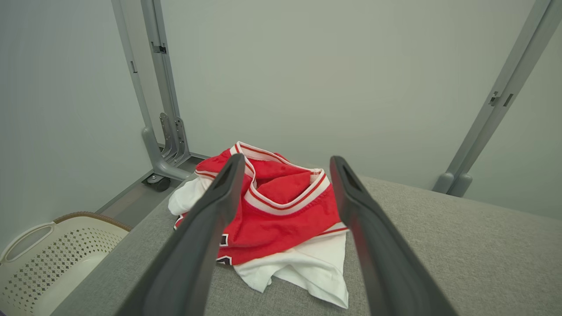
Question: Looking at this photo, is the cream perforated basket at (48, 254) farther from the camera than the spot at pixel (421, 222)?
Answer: yep

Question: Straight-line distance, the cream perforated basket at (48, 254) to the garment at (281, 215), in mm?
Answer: 552 millimetres

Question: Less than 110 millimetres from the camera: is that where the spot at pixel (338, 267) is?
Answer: nope

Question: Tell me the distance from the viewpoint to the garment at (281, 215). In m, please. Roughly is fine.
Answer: 0.23 metres

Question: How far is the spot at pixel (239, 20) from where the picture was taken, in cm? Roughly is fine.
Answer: 53 centimetres

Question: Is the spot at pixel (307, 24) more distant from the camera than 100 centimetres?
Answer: nope

